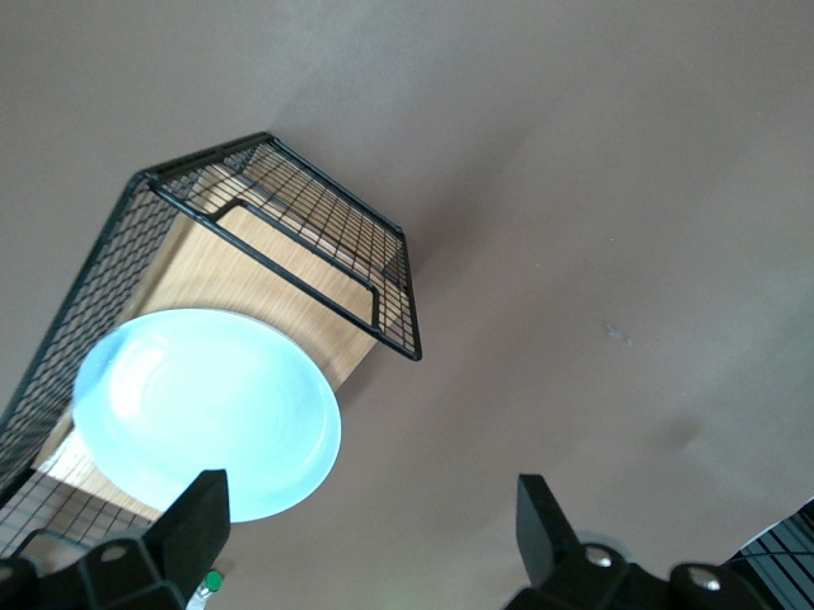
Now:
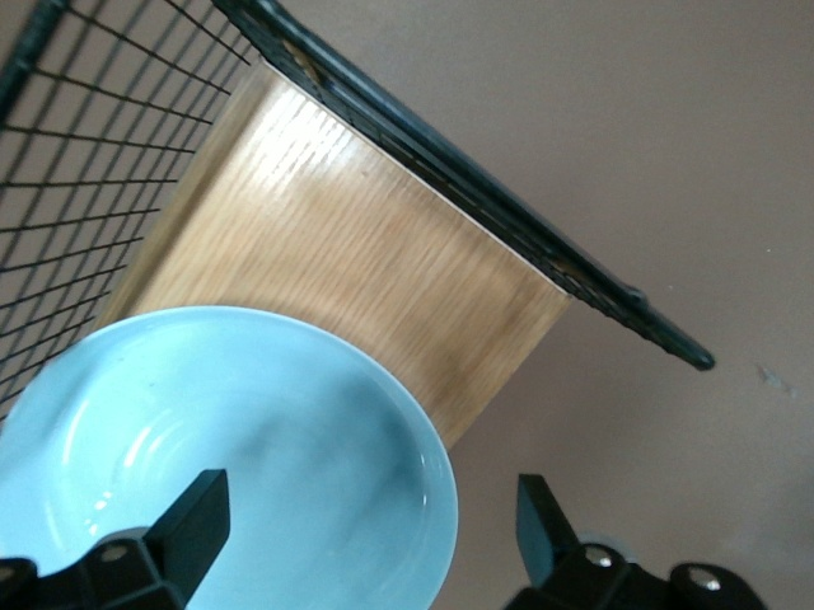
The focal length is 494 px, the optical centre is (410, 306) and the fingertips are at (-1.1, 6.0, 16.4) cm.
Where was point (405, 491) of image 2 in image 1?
[313, 408]
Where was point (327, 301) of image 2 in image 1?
[261, 301]
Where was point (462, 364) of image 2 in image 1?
[344, 336]
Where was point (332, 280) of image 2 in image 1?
[263, 288]
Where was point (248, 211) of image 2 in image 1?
[210, 251]
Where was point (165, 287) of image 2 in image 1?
[164, 293]
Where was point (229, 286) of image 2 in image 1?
[202, 292]
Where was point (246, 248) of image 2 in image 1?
[210, 271]
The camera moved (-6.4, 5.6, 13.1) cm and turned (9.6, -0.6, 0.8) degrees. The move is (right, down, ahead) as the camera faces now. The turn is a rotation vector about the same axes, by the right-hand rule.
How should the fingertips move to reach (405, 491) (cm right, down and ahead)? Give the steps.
Match in image 1: (313, 408)
Lens distortion: small
Without the rotation = (313, 408) rotated by (-9.6, 0.6, -0.8) degrees = (316, 499)
Parallax in x = 316 - 405 = -89 px
Pixels from centre = 316 - 410 = -94 px
Depth = (focal length * move right - pixels from centre * move ahead) / parallax = (494 * (-6.4) - (-94) * 13.1) / (-89) = (-3161.6 - (-1231.4)) / (-89) = -1930.2 / (-89) = 21.7 cm
Right of the camera = (x - centre x) * depth / focal length = (405 - 410) * 21.7 / 494 = -0.2 cm
Down from the camera = (y - centre y) * depth / focal length = (491 - 306) * 21.7 / 494 = 8.1 cm
Offset = (right, down, depth) - fingertips = (-0.2, 8.1, 21.7) - (-1.1, 6.0, 16.4) = (0.9, 2.1, 5.3) cm
Would closing now pinch that exact spot? no
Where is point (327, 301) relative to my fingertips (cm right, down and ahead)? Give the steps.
Match in image 1: (261, 301)
Lens distortion: small
Without the rotation = (261, 301) rotated by (-9.6, 0.6, -0.8) degrees = (265, 386)
Parallax in y = 386 - 301 = 85 px
Pixels from centre = 386 - 306 = 80 px
Depth = (focal length * move down - pixels from centre * move ahead) / parallax = (494 * 5.6 - 80 * 13.1) / 85 = (2766.4 - 1048) / 85 = 1718.4 / 85 = 20.2 cm
Right of the camera = (x - centre x) * depth / focal length = (327 - 410) * 20.2 / 494 = -3.4 cm
Down from the camera = (y - centre y) * depth / focal length = (301 - 306) * 20.2 / 494 = -0.2 cm
Offset = (right, down, depth) - fingertips = (-3.4, -0.2, 20.2) - (-1.1, 6.0, 16.4) = (-2.3, -6.2, 3.8) cm
Would closing now pinch that exact spot? no
